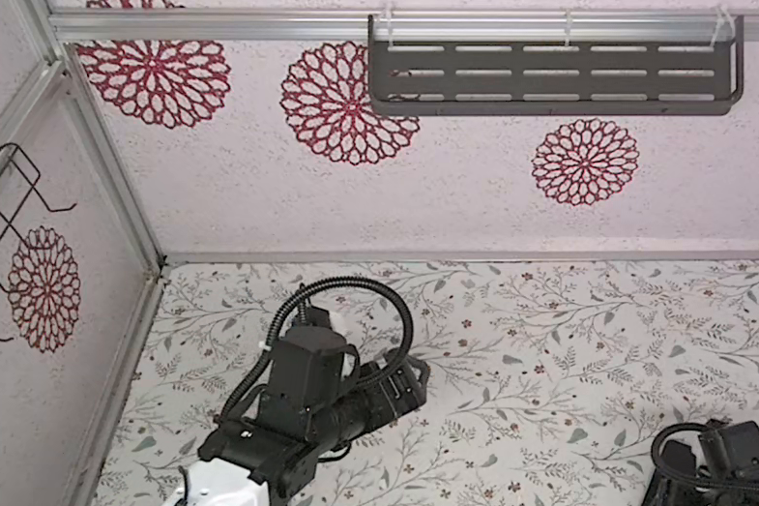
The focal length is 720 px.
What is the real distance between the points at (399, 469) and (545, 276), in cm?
43.2
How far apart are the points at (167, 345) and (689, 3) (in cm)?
90.2
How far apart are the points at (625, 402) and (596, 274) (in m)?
0.263
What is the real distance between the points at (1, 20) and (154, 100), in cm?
20.6
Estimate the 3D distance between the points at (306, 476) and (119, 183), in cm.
73.0
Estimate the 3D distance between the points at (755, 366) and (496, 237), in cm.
47.4
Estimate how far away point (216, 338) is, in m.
1.131
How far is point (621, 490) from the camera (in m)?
0.968
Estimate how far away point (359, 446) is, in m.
1.013
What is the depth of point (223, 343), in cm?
112.4
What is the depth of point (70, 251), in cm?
102.7
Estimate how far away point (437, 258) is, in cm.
124.5
